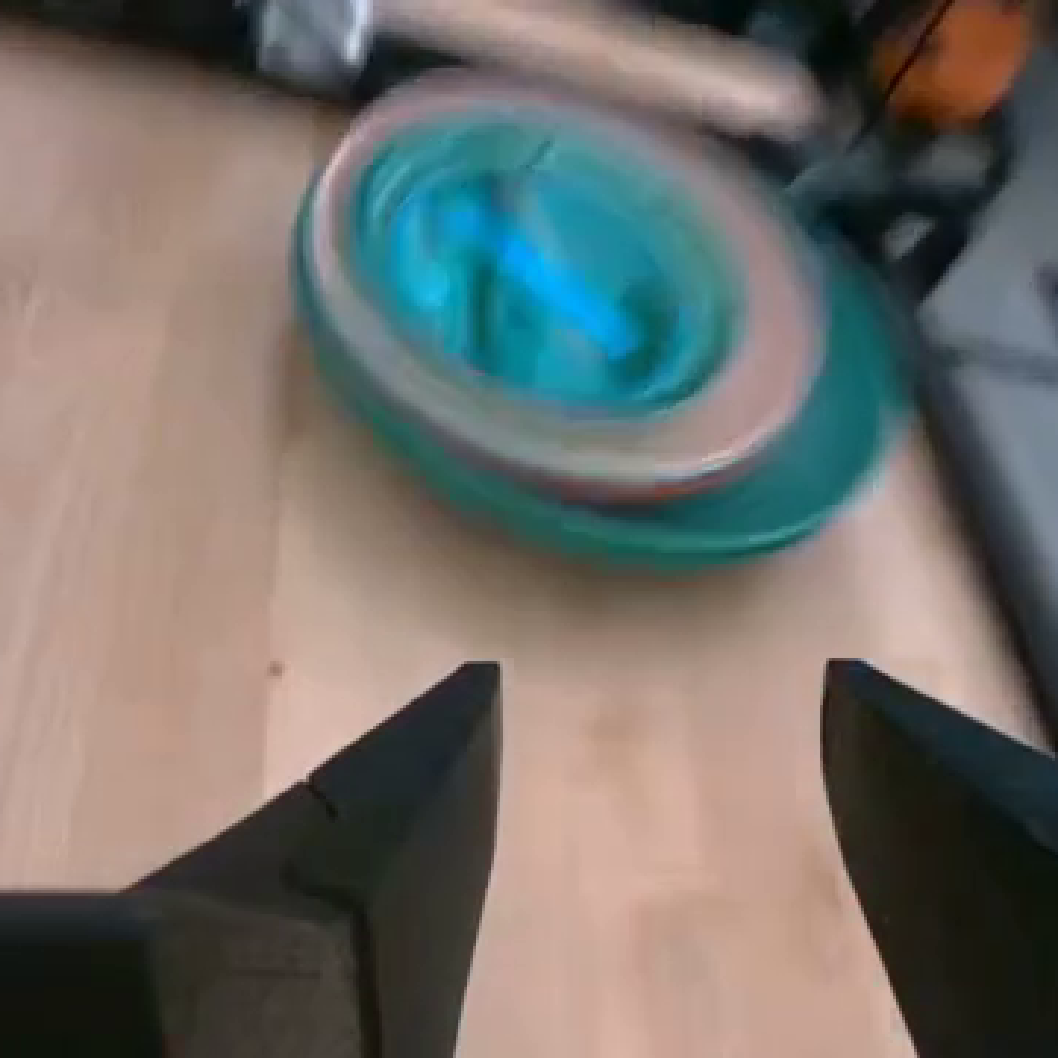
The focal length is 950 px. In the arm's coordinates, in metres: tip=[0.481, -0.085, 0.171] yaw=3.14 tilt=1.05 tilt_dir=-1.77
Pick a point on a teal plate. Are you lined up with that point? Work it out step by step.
Teal plate: pixel (721, 527)
Going straight down, the gripper lands at: (376, 1014)
Offset right in the picture: about 0.096 m
Offset up in the picture: about 0.155 m
Picture right, in the arm's axes = (cos(yaw), sin(yaw)) = (cos(3.14), sin(3.14)) = (-1.000, 0.002)
Picture up, in the arm's axes = (-sin(yaw), cos(yaw)) = (-0.002, -1.000)
Move = offset right * picture right + offset up * picture up = 0.096 * (-1.000, 0.002) + 0.155 * (-0.002, -1.000) = (-0.096, -0.155) m
New position = tip + move = (0.481, -0.085) + (-0.096, -0.155) = (0.385, -0.240) m
Distance to move = sqrt((-0.096)^2 + (-0.155)^2) = 0.182 m
Lined up (within 0.02 m)? 0.182 >= 0.02, so no
